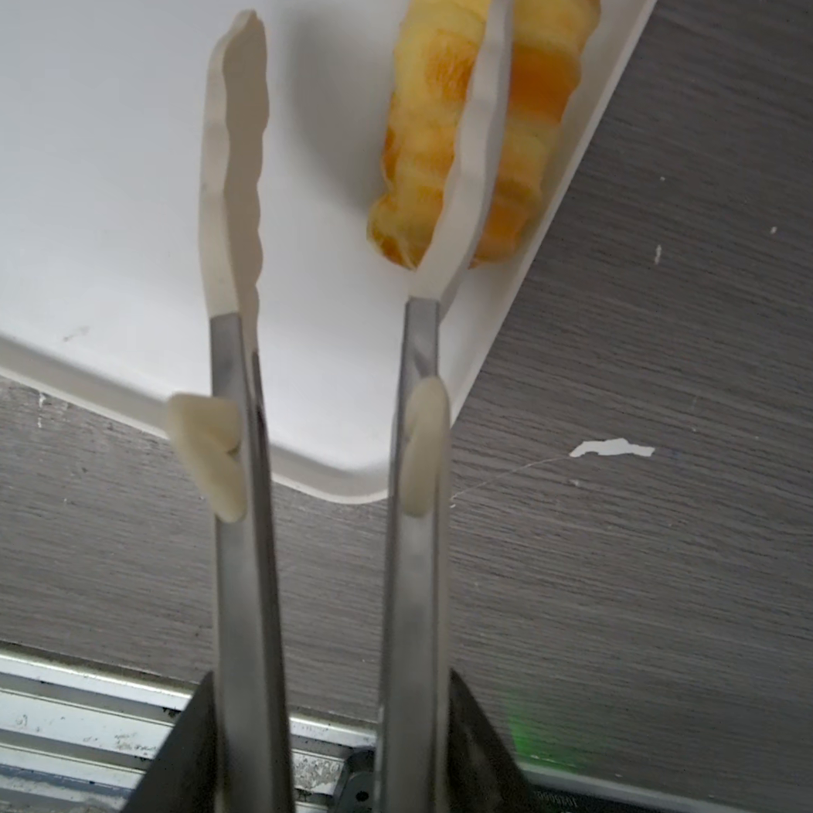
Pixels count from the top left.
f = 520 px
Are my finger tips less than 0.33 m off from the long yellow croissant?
yes
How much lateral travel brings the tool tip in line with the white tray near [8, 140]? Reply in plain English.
0.104 m left to line up with the white tray.
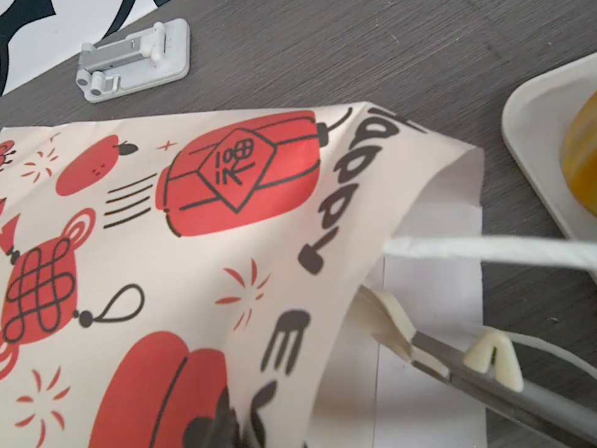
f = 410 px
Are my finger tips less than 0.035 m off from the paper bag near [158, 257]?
no
